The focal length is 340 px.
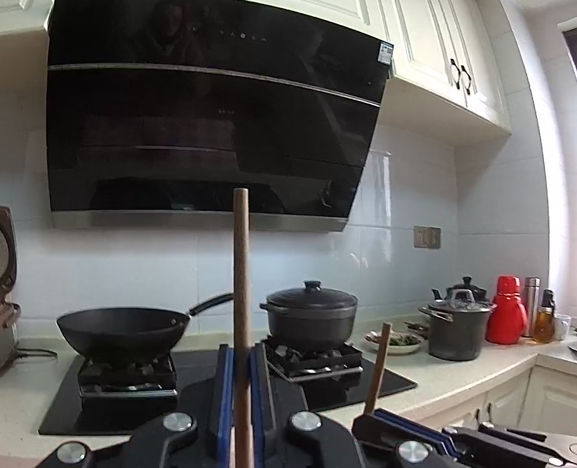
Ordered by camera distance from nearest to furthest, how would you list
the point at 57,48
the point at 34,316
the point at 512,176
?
the point at 57,48 < the point at 34,316 < the point at 512,176

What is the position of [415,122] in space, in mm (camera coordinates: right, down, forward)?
(532, -467, 1309)

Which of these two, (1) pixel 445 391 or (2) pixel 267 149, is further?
(2) pixel 267 149

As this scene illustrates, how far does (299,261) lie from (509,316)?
79.0cm

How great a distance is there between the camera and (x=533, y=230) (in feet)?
3.780

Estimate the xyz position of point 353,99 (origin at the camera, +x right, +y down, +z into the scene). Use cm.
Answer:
(19.4, -38.8, 92.9)

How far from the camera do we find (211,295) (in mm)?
1052

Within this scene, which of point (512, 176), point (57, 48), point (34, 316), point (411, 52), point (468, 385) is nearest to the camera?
point (57, 48)

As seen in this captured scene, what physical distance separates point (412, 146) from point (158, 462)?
1.563m

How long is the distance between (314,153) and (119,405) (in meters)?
0.812

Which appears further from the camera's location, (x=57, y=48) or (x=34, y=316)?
(x=34, y=316)

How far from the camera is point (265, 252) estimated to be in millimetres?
1132

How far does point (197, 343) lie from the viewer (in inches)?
39.10

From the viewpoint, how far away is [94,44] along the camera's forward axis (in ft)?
2.024

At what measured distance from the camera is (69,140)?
2.302 ft

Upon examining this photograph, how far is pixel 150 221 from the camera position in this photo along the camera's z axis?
894 millimetres

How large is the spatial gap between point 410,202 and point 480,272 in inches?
18.76

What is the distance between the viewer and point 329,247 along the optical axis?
1.236 meters

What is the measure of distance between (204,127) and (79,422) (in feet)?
2.374

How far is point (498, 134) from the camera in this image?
1271 millimetres

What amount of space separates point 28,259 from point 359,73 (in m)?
1.113

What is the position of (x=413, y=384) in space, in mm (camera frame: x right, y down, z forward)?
(303, 341, 715)

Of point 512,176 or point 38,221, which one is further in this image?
point 512,176
